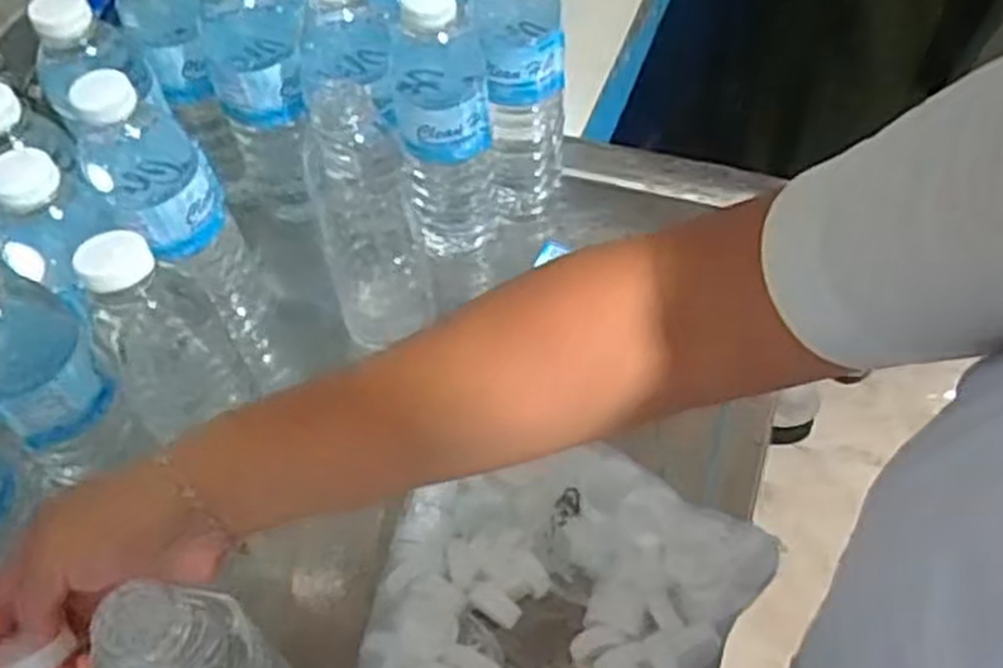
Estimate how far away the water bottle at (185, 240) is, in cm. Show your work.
Edge pixels: (77, 77), (294, 372)
Actual span ≈ 22.2 cm
Span in the image = sqrt((294 - 77)^2 + (372 - 77)^2) = 366 px
Focal length ≈ 930 px
Distance from the camera = focal length * actual span / span in the image = 930 * 22.2 / 366 = 56.4 cm
